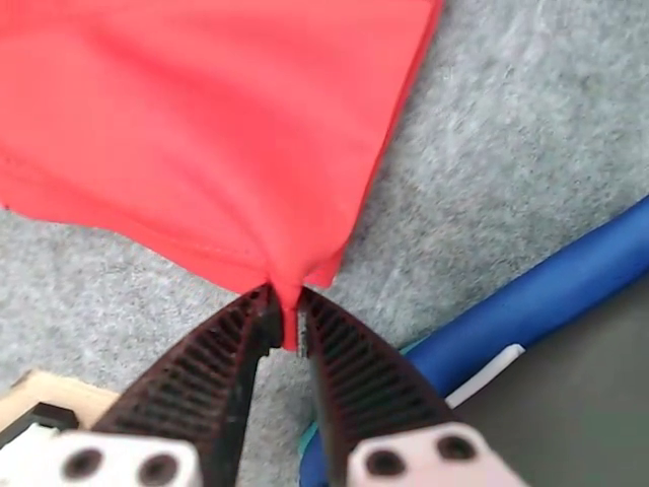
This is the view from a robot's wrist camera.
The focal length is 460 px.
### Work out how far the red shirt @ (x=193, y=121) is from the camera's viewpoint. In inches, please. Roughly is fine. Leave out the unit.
5

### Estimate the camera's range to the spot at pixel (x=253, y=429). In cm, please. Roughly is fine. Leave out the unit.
19

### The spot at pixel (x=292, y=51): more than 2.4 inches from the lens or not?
Yes

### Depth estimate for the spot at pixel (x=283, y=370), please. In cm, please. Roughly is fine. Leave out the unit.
18

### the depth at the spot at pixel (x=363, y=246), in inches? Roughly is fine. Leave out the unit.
6

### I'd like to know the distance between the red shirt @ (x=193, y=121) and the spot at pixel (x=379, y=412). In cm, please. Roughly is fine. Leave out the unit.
9

